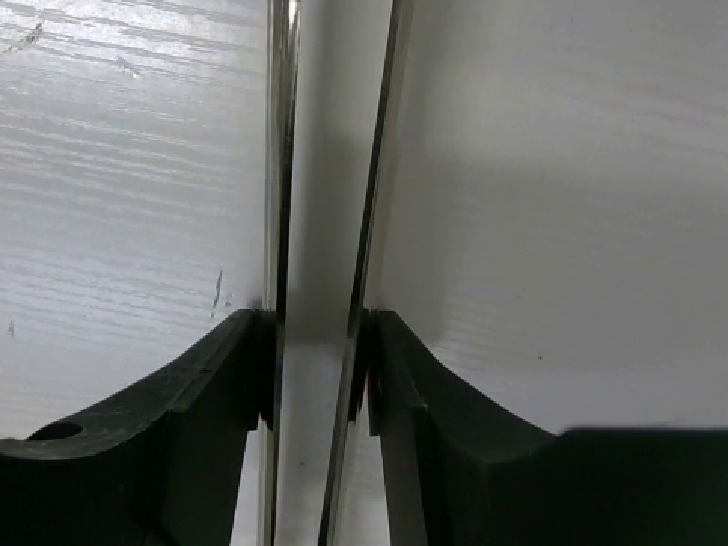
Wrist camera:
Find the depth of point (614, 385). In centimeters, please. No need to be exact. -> 16
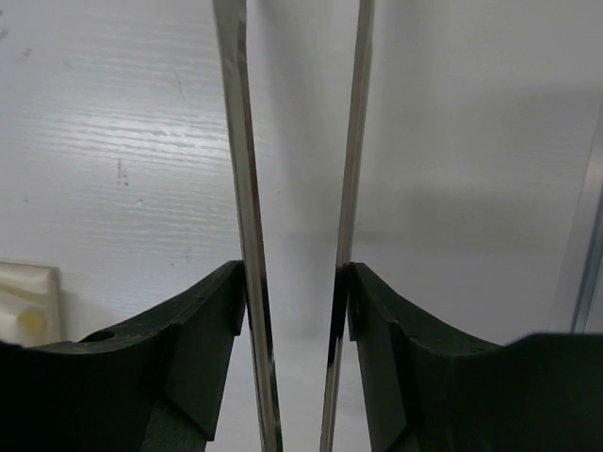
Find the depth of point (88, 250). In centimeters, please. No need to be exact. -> 20
